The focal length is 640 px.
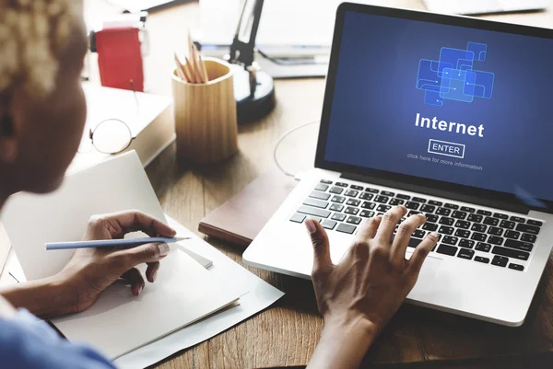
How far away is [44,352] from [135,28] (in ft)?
3.55

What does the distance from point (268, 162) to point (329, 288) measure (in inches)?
17.2

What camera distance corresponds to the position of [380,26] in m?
1.05

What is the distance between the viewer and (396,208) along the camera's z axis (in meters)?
0.94

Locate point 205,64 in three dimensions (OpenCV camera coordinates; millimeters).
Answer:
(-142, -238, 1272)

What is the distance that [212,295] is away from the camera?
0.91 metres

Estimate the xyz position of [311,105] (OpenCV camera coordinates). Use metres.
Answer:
(0.08, -0.18, 1.47)

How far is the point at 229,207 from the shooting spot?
3.58ft

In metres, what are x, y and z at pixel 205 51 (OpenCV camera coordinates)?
(-0.17, -0.33, 1.59)

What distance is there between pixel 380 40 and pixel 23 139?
0.66 metres

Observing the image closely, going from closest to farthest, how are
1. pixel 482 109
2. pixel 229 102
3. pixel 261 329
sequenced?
1. pixel 261 329
2. pixel 482 109
3. pixel 229 102

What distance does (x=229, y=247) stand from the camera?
1.03 metres

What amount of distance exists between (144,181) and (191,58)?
0.29m

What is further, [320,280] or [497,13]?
[497,13]

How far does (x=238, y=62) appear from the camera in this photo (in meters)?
1.48

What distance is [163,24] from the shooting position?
1793 mm

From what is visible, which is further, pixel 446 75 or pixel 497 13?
pixel 497 13

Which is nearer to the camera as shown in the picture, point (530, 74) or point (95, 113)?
point (530, 74)

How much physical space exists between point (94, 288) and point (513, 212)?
2.16ft

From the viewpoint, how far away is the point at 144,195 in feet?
3.41

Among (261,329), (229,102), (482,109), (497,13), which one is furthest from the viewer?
(497,13)

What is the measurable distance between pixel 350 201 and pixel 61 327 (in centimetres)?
49

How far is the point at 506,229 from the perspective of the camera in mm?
987
